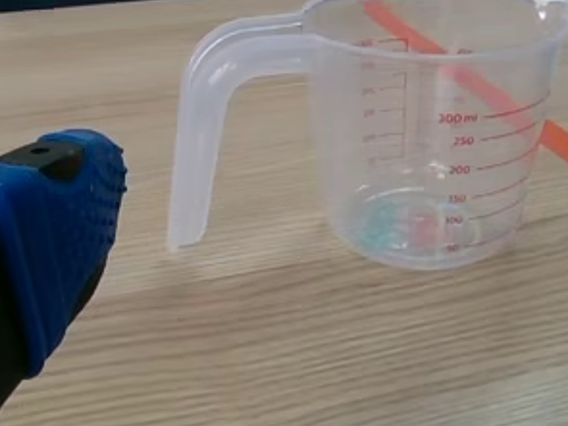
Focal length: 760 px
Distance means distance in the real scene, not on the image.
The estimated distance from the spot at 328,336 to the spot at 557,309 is 8 cm.
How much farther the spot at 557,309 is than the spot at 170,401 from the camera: 3 cm.
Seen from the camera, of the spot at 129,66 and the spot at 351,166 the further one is the spot at 129,66.
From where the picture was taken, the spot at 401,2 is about 29 cm away.
